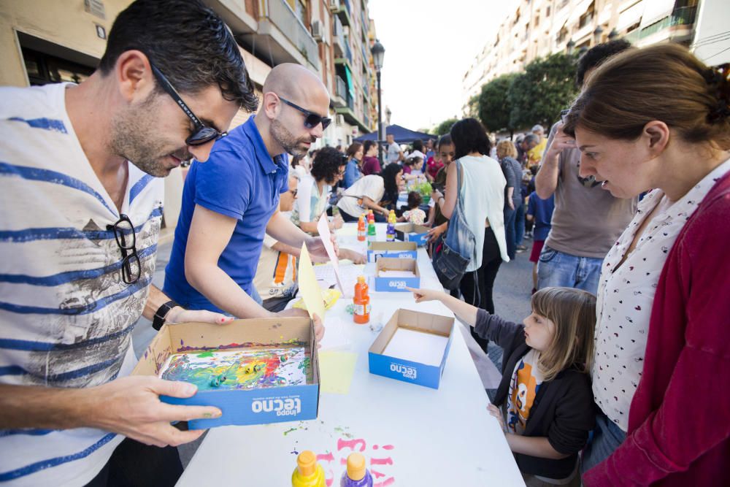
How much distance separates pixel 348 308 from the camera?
200cm

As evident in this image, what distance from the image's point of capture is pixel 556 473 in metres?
1.42

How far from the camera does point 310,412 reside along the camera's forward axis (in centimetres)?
88

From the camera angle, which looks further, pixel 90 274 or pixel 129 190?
pixel 129 190

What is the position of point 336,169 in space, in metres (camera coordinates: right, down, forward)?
(-0.30, -0.80, 3.45)

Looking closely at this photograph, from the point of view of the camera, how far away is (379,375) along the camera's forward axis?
1.40 metres

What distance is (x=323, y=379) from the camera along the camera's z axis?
1.39 metres

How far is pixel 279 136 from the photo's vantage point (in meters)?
1.63

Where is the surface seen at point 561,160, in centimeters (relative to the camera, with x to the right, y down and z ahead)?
(144, -61, 235)

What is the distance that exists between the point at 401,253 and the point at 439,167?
200 inches

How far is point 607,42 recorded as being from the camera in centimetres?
207

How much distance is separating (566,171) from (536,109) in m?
24.9

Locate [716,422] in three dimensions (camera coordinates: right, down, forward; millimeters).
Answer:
(838, 426, 764)

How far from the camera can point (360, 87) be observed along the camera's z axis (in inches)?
1184

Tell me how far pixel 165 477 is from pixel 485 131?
3092 millimetres

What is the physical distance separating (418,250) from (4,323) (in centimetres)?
272

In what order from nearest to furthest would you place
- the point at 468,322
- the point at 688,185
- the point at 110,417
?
the point at 110,417
the point at 688,185
the point at 468,322

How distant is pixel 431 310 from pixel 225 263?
1.21 meters

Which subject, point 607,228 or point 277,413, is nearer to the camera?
point 277,413

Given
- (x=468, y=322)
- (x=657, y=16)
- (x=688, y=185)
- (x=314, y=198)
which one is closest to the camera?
(x=688, y=185)

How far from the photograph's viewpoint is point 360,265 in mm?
2762

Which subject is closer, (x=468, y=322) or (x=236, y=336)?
(x=236, y=336)

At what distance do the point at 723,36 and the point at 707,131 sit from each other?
3.10 feet
